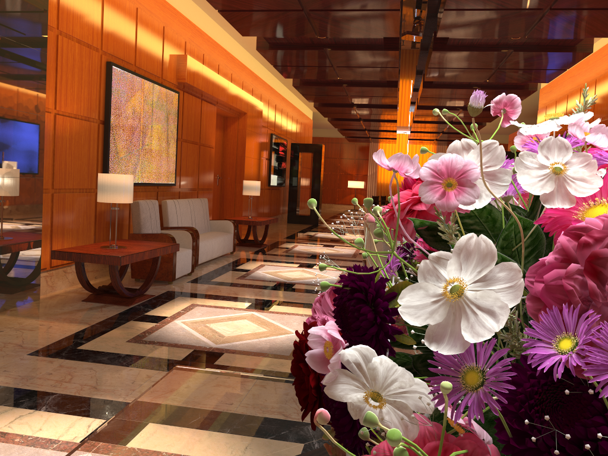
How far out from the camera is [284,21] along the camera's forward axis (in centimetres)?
659

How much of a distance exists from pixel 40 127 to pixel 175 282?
7.63ft

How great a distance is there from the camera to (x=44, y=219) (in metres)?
5.24

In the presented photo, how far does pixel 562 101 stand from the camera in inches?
452

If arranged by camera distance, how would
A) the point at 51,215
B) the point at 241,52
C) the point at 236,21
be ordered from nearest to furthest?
the point at 51,215 < the point at 236,21 < the point at 241,52

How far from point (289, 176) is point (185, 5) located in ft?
27.4

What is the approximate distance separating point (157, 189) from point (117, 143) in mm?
1425

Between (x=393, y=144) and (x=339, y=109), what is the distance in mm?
13505

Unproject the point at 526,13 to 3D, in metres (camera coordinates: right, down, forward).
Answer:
(2.47, -2.15, 5.85)

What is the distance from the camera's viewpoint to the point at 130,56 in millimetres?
6722

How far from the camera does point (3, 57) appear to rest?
4510 millimetres

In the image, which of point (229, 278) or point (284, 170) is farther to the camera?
point (284, 170)

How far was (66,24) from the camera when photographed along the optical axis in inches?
213

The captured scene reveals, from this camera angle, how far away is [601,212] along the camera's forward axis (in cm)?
42

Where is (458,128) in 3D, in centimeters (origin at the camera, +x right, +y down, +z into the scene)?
(497, -252, 1690)

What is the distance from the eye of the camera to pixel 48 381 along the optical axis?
10.4 ft

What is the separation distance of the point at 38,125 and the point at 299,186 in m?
11.8

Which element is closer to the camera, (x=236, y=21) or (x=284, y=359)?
(x=284, y=359)

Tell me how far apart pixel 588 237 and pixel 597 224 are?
25 mm

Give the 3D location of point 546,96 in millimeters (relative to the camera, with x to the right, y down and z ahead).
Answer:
(5931, -2701, 12865)

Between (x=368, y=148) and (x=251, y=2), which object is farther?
(x=368, y=148)

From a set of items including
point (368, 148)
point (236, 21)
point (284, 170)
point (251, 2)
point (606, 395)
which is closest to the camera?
point (606, 395)

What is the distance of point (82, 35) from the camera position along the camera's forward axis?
5.68m
